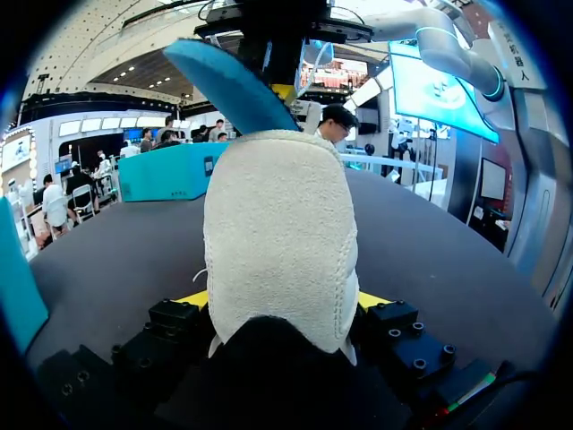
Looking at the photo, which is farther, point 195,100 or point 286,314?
point 195,100

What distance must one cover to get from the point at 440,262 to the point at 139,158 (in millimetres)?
680

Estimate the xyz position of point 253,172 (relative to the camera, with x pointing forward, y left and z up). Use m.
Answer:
(0.060, 0.010, 0.015)

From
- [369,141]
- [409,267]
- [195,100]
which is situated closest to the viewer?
[409,267]

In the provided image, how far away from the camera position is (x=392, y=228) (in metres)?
0.276

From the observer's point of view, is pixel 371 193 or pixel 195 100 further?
pixel 195 100

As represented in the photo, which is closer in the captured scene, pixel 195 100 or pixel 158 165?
pixel 158 165

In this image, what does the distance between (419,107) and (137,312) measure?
1.643m

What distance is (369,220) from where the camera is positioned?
307 mm

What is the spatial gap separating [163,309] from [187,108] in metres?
8.177

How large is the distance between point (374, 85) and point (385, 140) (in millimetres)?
1825

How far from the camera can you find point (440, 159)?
87.34 inches

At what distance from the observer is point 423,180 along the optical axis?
216.3 centimetres

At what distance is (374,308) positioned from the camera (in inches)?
2.79

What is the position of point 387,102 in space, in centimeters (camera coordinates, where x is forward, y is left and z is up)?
(394.0, -283.7, 323.9)

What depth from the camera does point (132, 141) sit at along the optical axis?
15.095 ft

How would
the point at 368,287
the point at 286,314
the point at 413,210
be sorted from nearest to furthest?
the point at 286,314
the point at 368,287
the point at 413,210

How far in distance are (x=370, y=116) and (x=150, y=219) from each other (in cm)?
606.3

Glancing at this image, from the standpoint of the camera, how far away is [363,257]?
0.205 m

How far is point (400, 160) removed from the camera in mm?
2089

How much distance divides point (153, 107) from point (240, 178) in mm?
8224

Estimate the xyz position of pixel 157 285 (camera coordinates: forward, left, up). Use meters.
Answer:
(0.151, 0.128, -0.066)

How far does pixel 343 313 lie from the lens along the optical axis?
0.190 feet
